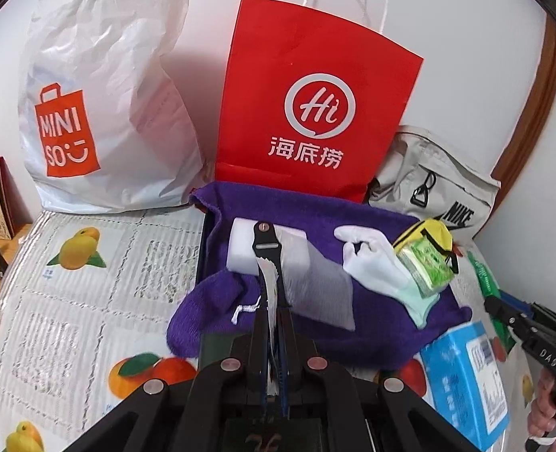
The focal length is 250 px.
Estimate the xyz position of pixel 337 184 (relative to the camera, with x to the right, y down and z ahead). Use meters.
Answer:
(0.085, -0.061, 0.343)

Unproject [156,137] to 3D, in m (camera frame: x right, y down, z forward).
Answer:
(-0.122, -0.093, 0.217)

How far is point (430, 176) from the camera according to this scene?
348 millimetres

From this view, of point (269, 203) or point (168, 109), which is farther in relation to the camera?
point (269, 203)

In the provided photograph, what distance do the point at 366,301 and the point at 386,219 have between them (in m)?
0.158

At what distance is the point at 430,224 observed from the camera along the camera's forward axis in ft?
1.092

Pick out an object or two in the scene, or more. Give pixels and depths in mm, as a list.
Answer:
- blue box (463,380): 158 mm
- bed (74,295): 180 mm
- light green pack (429,267): 267 mm
- white bag (106,107): 157 mm
- yellow pouch (435,231): 327 mm
- black strap (267,243): 238 mm

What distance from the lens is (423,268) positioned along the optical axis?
0.269 metres

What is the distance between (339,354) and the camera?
18.6cm

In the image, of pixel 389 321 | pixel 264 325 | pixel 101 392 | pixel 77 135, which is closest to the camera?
pixel 264 325

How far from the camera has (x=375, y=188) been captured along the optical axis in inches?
15.92

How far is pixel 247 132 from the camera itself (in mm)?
288

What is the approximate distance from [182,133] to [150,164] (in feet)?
0.176

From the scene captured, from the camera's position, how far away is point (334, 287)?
0.829 ft

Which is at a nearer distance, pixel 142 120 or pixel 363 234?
pixel 142 120

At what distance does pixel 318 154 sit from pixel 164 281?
240 mm

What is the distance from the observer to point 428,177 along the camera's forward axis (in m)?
0.351
